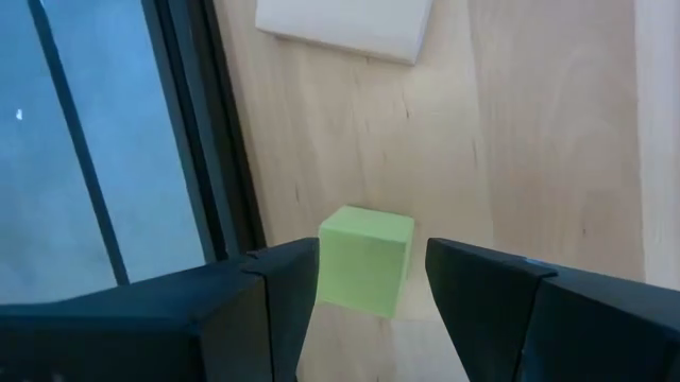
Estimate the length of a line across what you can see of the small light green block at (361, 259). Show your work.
Actual size ~ 3.7 cm
Edge pixels: (353, 308), (370, 210)
Size in the image = sqrt((370 - 353)**2 + (308 - 210)**2) = 99 px
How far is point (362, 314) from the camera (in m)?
0.153
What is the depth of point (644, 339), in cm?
4.4
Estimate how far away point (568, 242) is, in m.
0.122
